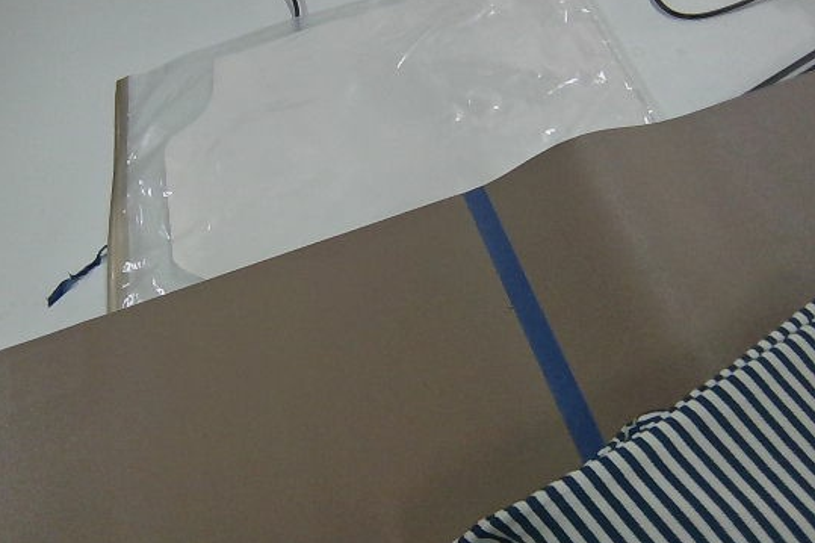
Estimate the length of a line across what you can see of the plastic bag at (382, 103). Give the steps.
Actual span: about 37.6 cm
Edge pixels: (114, 195), (604, 28)
Apparent span = sqrt((604 - 114)^2 + (195 - 28)^2) = 518 px
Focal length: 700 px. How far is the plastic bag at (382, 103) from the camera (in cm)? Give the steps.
Depth = focal length * actual span / apparent span = 700 * 37.6 / 518 = 50.8 cm
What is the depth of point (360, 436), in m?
0.279
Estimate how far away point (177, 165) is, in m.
0.523
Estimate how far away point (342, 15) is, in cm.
57.1
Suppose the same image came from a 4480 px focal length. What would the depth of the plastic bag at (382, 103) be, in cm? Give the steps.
Depth = focal length * actual span / apparent span = 4480 * 37.6 / 518 = 325.2 cm
